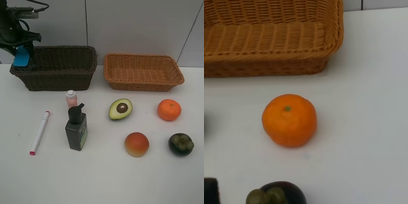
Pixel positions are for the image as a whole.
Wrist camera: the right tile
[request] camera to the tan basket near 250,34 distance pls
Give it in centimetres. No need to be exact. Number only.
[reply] 66
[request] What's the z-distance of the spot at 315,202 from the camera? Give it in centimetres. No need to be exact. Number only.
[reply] 40
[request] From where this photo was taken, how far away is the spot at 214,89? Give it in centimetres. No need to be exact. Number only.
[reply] 57
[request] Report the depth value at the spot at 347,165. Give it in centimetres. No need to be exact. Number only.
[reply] 43
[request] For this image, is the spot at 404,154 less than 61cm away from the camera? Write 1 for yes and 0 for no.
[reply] 1
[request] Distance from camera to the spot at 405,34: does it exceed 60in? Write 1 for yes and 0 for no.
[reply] 0
